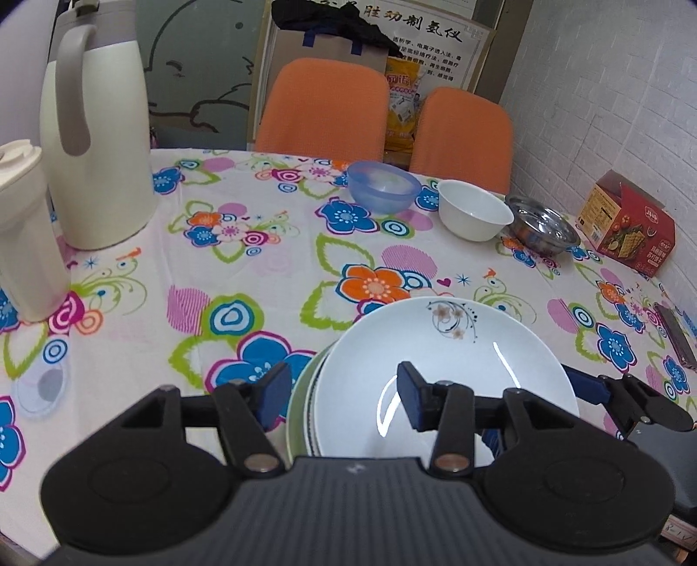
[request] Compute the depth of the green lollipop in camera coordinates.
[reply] I don't see any green lollipop in this image.
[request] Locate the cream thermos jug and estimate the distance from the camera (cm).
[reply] <98, 144>, 19.8cm
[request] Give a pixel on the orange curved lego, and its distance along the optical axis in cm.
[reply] This photo doesn't show any orange curved lego.
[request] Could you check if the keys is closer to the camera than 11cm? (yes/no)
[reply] I don't see any keys in this image.
